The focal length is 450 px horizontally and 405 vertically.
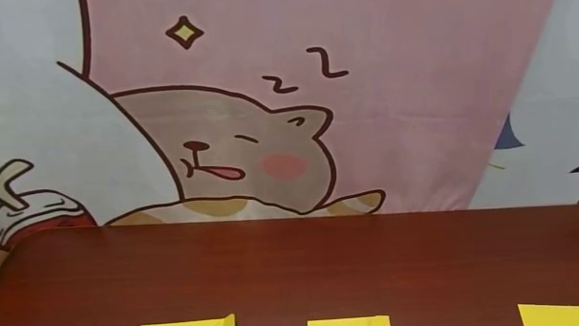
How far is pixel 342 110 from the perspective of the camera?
0.605 metres

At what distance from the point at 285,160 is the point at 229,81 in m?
0.152

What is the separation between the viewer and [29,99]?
0.618m

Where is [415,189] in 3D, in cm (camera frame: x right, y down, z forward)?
(20.7, 4.8, 71.9)

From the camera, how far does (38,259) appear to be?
29.09 inches

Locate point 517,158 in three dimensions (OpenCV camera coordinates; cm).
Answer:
(35.4, -0.9, 66.9)

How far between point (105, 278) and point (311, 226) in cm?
32.8

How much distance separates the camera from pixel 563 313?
54.9 cm

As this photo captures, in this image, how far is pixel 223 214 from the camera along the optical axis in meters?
0.759

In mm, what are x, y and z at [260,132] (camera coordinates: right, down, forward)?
(-39, -45, 643)

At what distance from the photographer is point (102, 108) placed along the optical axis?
0.627 m

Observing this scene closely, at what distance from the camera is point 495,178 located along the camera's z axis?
700 mm

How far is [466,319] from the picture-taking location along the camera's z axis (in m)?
0.563

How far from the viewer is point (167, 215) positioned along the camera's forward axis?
76.0cm
